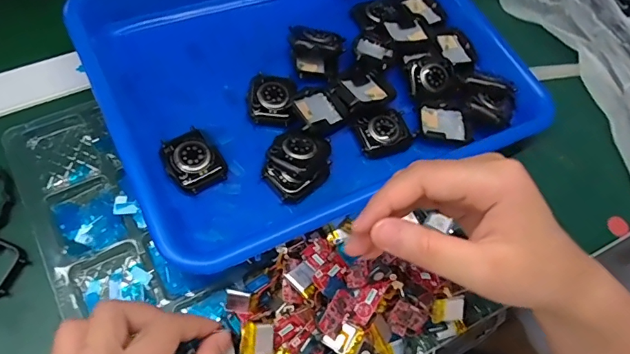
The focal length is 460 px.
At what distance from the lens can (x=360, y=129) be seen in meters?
0.348

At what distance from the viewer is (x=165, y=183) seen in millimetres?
297

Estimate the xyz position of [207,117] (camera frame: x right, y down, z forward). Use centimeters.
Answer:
(-8.0, -4.3, 33.2)

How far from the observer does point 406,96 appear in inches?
14.64

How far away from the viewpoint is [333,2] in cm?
40.9

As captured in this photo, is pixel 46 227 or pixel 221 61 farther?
pixel 221 61

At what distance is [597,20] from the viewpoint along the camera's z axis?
41.6cm

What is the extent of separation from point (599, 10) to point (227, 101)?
1.081 feet

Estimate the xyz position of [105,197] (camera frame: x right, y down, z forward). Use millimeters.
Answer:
(-150, 14, 316)

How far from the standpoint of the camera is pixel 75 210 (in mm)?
308

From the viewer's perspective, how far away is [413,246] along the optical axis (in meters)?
0.221

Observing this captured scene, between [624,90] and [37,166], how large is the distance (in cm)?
48.2

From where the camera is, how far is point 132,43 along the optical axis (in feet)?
1.146

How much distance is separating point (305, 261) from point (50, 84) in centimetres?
24.9

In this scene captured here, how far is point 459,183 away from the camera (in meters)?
0.222

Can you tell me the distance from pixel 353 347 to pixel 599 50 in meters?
0.355

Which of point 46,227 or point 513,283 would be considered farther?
point 46,227

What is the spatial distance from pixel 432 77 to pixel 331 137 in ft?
0.337

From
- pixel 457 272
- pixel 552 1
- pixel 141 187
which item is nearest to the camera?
pixel 457 272

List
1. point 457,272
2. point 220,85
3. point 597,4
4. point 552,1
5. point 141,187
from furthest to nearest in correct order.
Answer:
point 552,1, point 597,4, point 220,85, point 141,187, point 457,272

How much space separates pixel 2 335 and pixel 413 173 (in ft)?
0.880

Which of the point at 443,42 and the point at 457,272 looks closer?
the point at 457,272

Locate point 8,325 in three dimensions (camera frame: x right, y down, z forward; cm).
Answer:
(-19.4, 9.4, 27.5)
